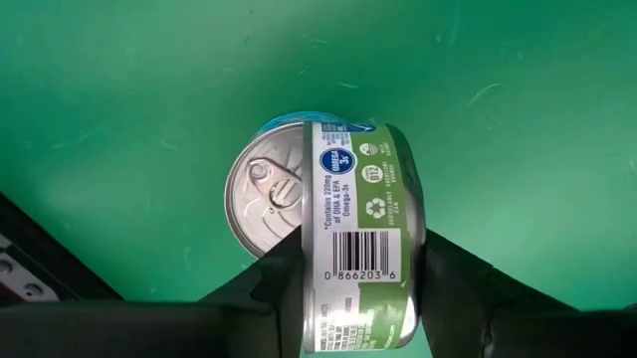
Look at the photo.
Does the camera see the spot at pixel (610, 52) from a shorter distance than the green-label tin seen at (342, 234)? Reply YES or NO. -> NO.
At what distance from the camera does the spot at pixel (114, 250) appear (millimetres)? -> Around 214 millimetres.
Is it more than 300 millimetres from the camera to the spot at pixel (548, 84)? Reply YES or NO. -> NO.
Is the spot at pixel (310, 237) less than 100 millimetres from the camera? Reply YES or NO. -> YES.
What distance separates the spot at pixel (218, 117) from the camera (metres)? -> That's 0.182 metres.
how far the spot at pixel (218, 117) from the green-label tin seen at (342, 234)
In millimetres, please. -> Best guess: 126 millimetres.
